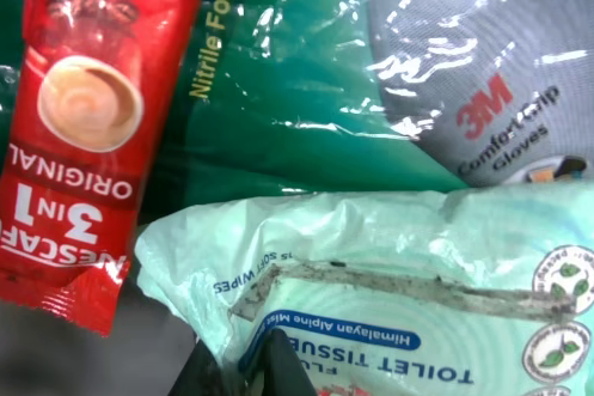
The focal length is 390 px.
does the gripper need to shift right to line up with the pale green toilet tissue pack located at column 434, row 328 Yes
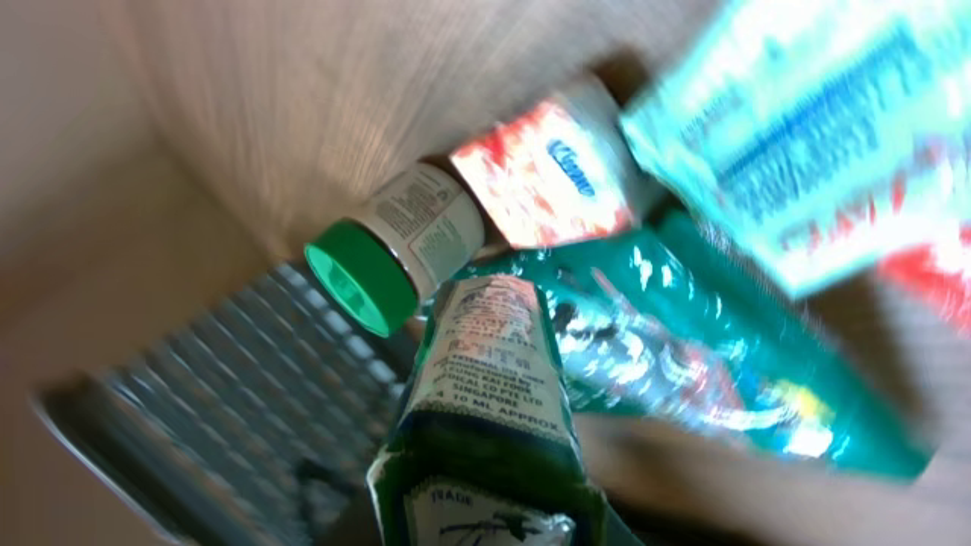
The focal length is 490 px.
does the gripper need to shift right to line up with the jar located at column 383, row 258 No
